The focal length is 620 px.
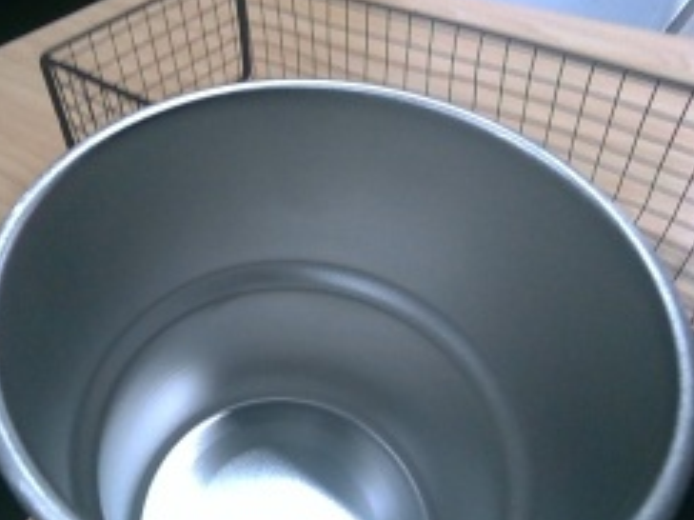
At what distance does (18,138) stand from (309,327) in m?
0.352

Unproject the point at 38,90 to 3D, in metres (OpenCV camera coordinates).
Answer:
(-0.229, -0.127, 0.433)

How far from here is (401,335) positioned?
11.7cm

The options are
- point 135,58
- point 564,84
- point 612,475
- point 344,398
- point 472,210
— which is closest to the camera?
point 612,475

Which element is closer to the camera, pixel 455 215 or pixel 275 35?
pixel 455 215

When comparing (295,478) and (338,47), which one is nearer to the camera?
(295,478)

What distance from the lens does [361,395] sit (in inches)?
4.81

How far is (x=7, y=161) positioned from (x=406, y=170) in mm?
352

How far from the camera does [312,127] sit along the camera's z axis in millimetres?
101

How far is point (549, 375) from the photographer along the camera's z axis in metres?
0.094

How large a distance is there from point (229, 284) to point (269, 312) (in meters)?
0.011

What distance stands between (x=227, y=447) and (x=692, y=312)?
23.8cm

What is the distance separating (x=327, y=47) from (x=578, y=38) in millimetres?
183

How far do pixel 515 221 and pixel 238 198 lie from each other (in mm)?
44

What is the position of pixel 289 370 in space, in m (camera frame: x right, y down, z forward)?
(-0.012, 0.022, 0.124)

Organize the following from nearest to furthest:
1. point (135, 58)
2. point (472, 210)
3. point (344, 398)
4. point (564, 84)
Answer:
point (472, 210)
point (344, 398)
point (564, 84)
point (135, 58)

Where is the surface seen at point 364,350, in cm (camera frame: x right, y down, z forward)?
(0.3, 1.7, 12.0)

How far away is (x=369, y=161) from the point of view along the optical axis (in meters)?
0.104

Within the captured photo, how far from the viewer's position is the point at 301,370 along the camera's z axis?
12.4 cm

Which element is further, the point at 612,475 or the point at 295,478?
the point at 295,478

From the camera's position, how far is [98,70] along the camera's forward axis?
1.493 feet

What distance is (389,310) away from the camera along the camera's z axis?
116 mm

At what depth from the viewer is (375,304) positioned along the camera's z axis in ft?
0.385
